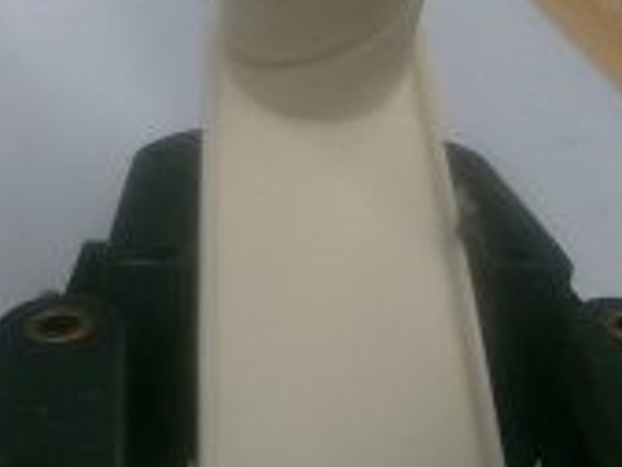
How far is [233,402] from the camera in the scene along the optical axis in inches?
2.95

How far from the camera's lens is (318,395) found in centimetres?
7.6

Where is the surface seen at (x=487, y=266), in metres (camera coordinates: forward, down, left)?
(0.084, 0.003, -0.018)

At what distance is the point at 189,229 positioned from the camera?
0.284ft

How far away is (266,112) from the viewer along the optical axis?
9.6 centimetres

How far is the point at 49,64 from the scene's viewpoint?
226 millimetres

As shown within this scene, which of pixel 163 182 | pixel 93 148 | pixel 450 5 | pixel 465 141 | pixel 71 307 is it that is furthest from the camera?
pixel 450 5

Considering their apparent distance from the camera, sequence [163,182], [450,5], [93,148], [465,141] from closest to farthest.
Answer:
[163,182] → [93,148] → [465,141] → [450,5]

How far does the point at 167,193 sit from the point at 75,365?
3.1 centimetres

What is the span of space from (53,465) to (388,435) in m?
0.031

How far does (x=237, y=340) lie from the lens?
3.10 inches

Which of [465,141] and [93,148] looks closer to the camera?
[93,148]

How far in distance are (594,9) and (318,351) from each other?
363 millimetres

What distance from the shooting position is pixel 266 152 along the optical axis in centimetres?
9.3

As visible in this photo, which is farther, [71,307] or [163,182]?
[163,182]

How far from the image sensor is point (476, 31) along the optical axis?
0.317m

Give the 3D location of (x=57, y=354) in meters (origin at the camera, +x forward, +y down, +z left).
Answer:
(0.067, 0.010, 0.022)

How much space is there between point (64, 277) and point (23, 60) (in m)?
0.075

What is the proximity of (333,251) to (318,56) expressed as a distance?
2.6 cm

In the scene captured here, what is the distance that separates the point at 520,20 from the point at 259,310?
0.936 feet

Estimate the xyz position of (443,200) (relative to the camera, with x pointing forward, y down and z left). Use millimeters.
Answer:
(91, -4, -14)

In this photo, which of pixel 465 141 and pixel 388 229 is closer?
pixel 388 229

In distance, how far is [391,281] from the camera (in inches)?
3.30
